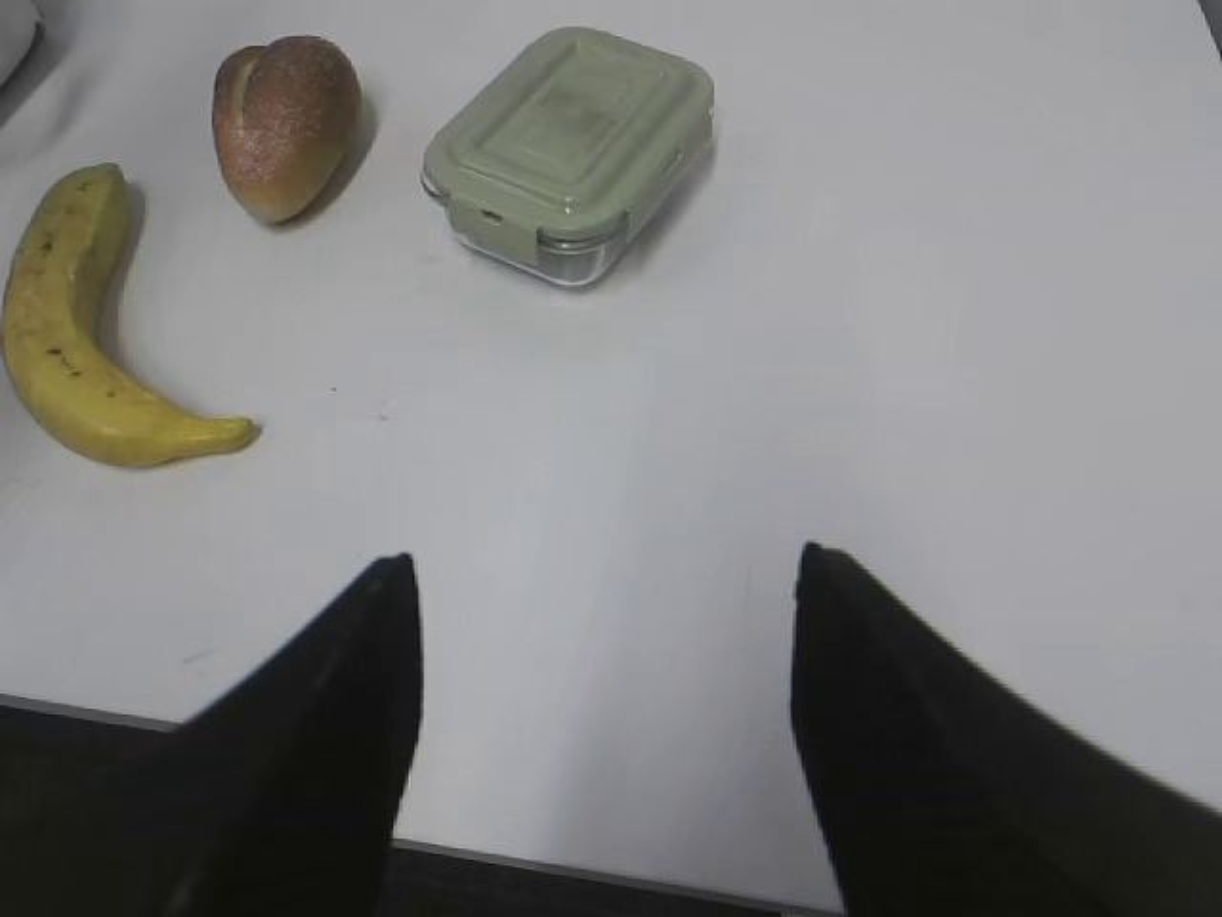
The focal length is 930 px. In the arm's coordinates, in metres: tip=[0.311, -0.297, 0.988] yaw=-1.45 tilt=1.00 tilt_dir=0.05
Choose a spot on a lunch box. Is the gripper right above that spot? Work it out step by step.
Lunch box: pixel (569, 148)
Where the gripper would land: (525, 875)
Offset right in the picture ≈ 0.010 m
Offset up in the picture ≈ 0.296 m
Picture right, in the arm's axes = (cos(yaw), sin(yaw)) = (cos(-1.45), sin(-1.45)) = (0.121, -0.993)
Picture up, in the arm's axes = (-sin(yaw), cos(yaw)) = (0.993, 0.121)
Move = offset right × picture right + offset up × picture up = 0.010 × (0.121, -0.993) + 0.296 × (0.993, 0.121) = (0.295, 0.026) m
New position = tip + move = (0.311, -0.297) + (0.295, 0.026) = (0.606, -0.271) m
Distance to move = √(0.295² + 0.026²) = 0.296 m
Lined up (within 0.02 m)? 0.296 ≥ 0.02, so no
